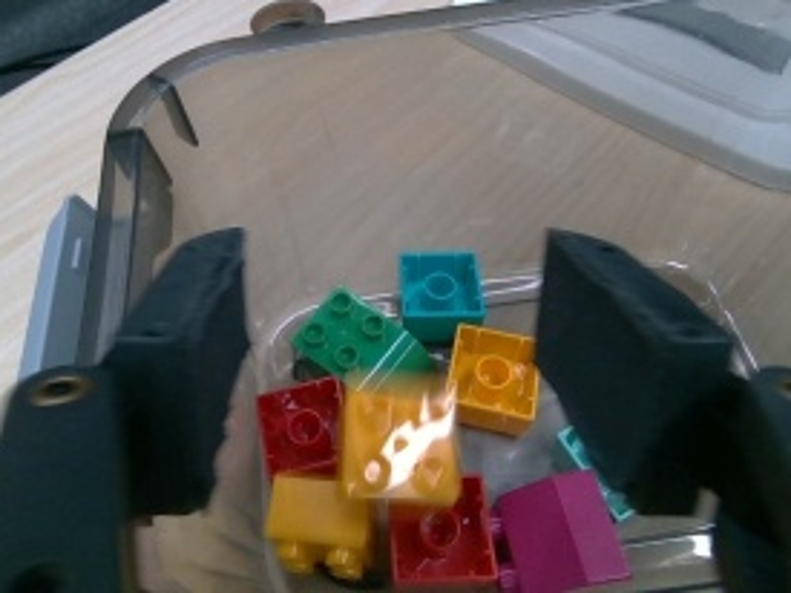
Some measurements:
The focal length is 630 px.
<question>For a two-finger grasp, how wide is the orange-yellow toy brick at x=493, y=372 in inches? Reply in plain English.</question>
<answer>The span of the orange-yellow toy brick at x=493, y=372 from edge to edge is 1.2 inches.</answer>
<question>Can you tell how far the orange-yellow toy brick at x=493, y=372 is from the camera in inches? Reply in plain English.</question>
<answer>Along the camera's viewing axis, the orange-yellow toy brick at x=493, y=372 is 9.1 inches out.</answer>
